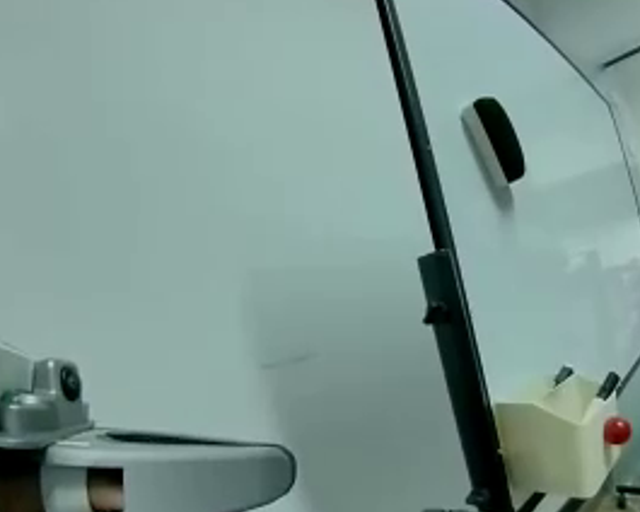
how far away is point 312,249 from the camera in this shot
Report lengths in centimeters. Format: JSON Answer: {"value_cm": 95.2}
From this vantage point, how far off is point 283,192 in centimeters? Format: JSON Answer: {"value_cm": 96.1}
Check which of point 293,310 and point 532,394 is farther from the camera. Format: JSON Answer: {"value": "point 293,310"}
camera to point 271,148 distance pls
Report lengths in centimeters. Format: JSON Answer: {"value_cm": 97.7}
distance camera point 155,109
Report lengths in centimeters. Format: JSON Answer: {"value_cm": 88.2}
